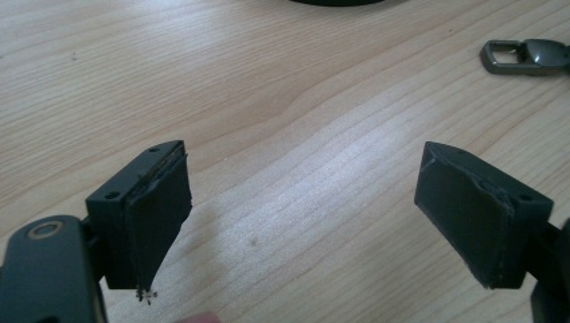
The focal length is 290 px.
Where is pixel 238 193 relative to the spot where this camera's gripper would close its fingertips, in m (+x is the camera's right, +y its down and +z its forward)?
(-0.025, 0.018, 0.017)

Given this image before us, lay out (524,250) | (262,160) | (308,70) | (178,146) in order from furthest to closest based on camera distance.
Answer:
(308,70)
(262,160)
(178,146)
(524,250)

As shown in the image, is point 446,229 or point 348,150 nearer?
point 446,229

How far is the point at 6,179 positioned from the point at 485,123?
0.223 metres

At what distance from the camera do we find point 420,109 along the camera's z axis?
149 millimetres

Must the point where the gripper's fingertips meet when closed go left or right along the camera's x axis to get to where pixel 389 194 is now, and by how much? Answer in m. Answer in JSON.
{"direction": "right", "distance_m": 0.041}

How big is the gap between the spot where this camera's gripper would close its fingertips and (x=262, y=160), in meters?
0.029

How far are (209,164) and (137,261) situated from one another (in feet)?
0.211

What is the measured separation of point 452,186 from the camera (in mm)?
84

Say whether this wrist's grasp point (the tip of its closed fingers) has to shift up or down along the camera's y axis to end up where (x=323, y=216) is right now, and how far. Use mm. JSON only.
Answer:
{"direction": "down", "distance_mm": 27}

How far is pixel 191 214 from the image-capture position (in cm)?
12.0

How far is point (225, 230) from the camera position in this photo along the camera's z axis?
0.384 ft

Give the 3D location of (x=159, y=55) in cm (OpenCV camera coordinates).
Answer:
(-6.9, -5.8, 15.8)

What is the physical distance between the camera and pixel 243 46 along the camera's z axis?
164 millimetres

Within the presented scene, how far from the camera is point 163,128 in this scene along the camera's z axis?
13.7cm

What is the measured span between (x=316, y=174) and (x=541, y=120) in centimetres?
12.3

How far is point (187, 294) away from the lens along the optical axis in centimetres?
10.6

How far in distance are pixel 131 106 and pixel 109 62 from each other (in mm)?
34

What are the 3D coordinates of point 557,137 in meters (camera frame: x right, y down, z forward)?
(0.136, -0.012, 0.145)

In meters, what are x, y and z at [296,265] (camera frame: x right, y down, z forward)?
(0.004, 0.040, 0.112)

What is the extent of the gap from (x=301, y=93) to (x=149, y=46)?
0.292 feet

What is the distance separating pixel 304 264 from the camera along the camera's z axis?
0.113m

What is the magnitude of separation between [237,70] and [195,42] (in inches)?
1.27

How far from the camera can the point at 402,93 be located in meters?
0.153

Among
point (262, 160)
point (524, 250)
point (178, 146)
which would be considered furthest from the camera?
point (262, 160)

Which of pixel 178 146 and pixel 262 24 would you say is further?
pixel 262 24
